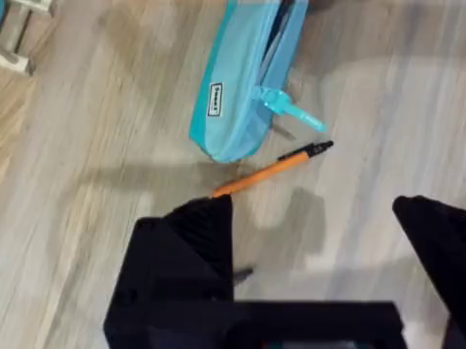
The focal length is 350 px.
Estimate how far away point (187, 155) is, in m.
0.384
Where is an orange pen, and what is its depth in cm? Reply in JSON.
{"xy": [298, 156], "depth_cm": 38.9}
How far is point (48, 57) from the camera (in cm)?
37.0
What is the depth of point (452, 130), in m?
0.422
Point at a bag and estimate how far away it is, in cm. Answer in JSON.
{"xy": [242, 97], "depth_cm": 30.0}
